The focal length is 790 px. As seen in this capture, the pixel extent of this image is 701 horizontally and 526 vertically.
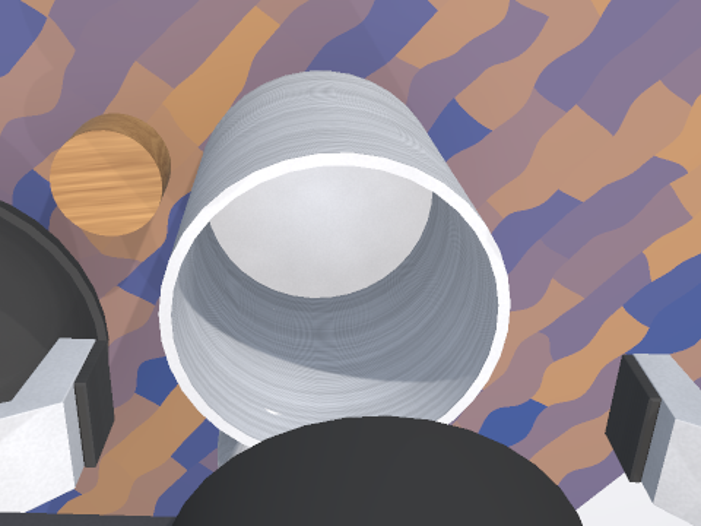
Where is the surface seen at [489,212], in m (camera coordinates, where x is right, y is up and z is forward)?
(0.051, 0.019, 0.296)

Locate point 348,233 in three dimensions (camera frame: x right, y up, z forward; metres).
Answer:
(-0.001, 0.011, 0.290)

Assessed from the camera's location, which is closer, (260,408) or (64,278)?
(260,408)

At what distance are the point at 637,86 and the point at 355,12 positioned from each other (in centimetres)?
10.2

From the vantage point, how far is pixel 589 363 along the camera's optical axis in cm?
32.6

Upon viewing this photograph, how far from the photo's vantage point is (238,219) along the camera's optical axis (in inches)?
11.20

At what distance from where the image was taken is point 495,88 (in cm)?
27.7

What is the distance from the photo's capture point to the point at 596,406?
1.100 feet

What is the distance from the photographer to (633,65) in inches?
10.92

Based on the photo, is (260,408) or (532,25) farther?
(532,25)

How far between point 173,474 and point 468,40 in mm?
211

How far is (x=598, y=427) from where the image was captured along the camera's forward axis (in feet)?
1.115

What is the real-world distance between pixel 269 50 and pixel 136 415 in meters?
0.157

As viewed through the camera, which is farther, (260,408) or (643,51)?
(643,51)

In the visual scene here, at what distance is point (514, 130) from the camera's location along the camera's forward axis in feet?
0.930

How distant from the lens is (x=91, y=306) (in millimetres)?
263

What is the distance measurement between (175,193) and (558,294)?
151mm

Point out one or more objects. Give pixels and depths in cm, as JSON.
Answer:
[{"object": "cylinder", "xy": [111, 174], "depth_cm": 25.5}, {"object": "mug", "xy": [329, 268], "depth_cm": 29.5}]
